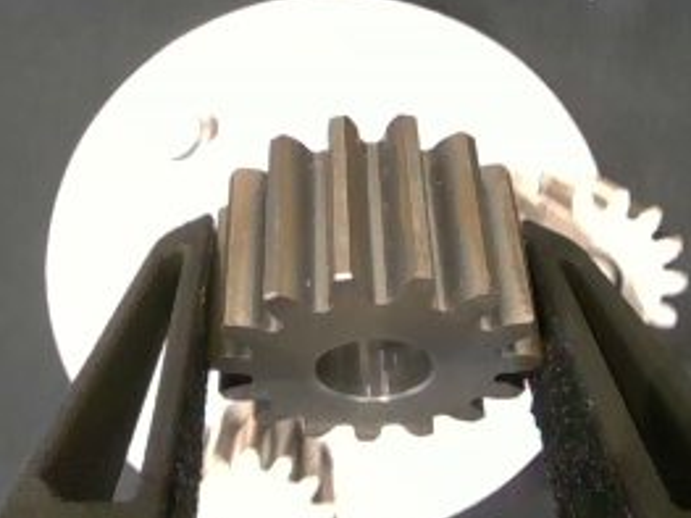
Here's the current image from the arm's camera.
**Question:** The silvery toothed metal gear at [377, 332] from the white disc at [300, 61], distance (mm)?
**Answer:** approximately 103 mm

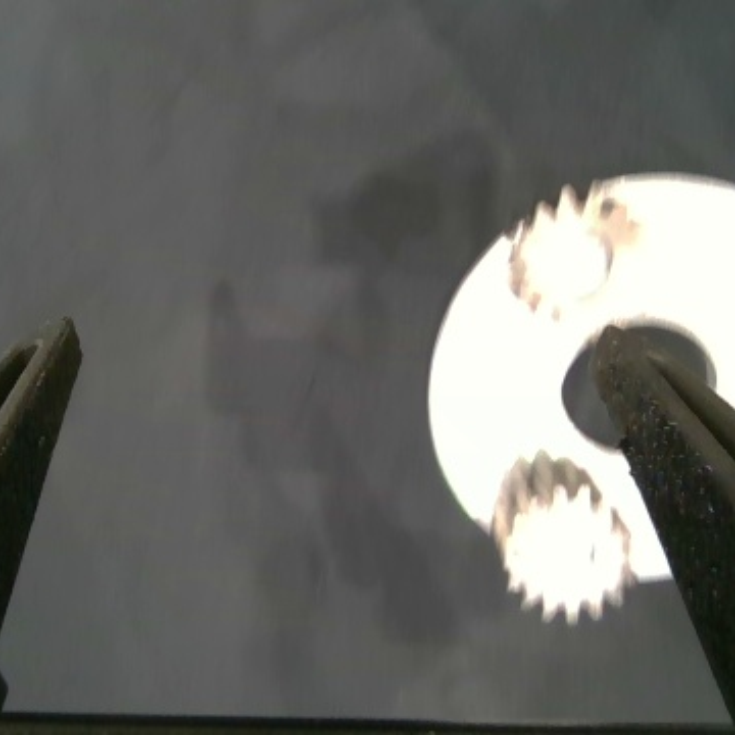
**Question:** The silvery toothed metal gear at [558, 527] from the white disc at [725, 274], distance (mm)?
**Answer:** approximately 98 mm

